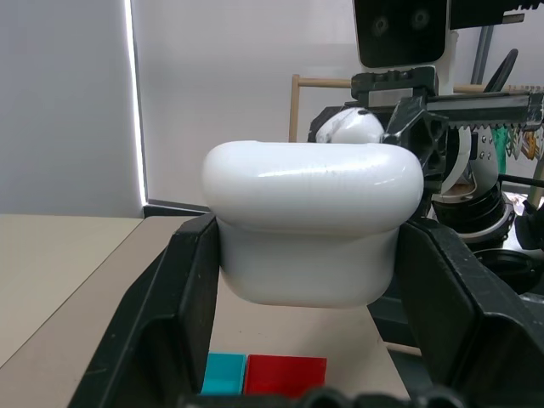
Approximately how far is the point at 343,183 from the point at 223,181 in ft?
0.092

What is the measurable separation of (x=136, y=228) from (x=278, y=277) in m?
0.644

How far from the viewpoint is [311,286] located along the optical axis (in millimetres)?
94

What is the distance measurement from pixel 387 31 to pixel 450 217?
0.655 feet

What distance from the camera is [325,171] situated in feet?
0.255

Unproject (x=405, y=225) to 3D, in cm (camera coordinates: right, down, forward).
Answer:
(3.5, 0.5, 8.9)

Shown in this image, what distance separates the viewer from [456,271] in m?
0.066

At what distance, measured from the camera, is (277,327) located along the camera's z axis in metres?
0.389

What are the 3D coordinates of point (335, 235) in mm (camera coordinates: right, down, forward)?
(16, 7, 86)

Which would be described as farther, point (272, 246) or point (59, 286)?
point (59, 286)

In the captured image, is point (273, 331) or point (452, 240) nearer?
point (452, 240)

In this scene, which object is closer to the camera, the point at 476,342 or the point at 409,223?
the point at 476,342

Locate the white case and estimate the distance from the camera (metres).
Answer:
(314, 230), 0.083 metres

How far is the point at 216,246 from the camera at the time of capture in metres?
0.096

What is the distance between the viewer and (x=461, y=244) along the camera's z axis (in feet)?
0.240

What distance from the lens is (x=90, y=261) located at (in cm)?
53.6

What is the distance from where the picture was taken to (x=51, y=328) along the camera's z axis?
380 mm
